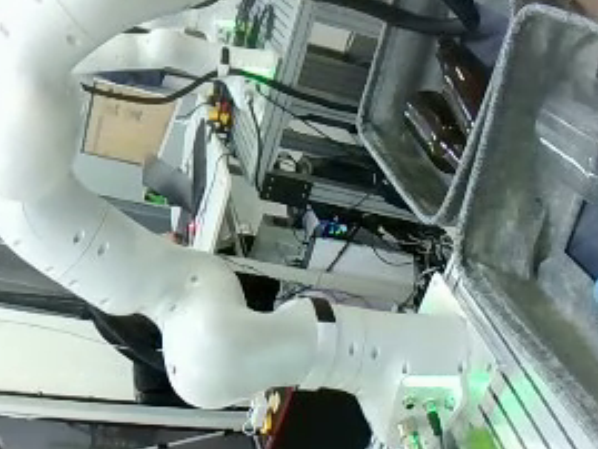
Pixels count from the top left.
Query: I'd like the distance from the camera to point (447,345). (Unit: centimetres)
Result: 103.8
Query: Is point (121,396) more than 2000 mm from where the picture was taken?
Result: yes
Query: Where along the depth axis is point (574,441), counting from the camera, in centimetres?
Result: 79.0
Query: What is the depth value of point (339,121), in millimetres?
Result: 2501
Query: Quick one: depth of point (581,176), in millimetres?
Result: 629
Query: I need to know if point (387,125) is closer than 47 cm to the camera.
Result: no
